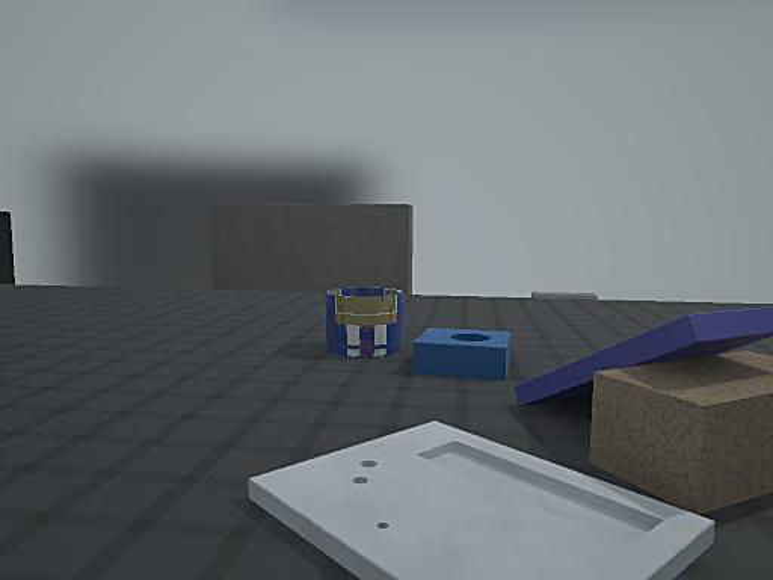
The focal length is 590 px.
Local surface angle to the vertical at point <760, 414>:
0 deg
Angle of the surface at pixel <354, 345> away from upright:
2 deg
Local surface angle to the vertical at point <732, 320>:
28 deg
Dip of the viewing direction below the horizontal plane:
7 deg
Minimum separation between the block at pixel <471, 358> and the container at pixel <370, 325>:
3 centimeters
